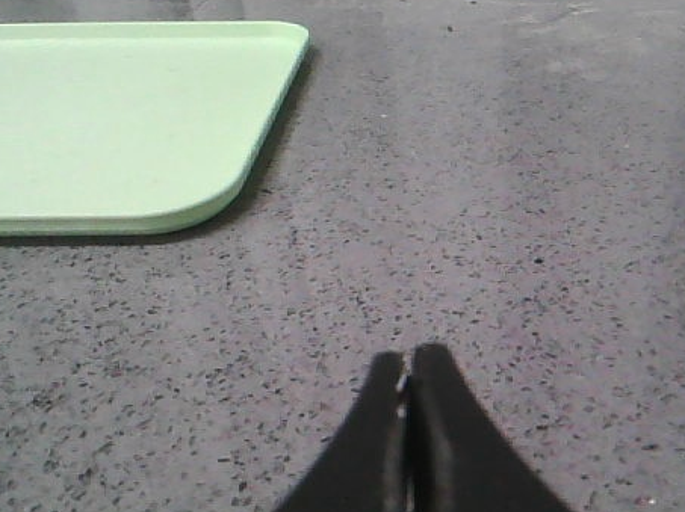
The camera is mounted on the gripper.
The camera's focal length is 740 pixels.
How much space is there between your fingertips and the tray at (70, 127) (millimeters)? Digits only.

328

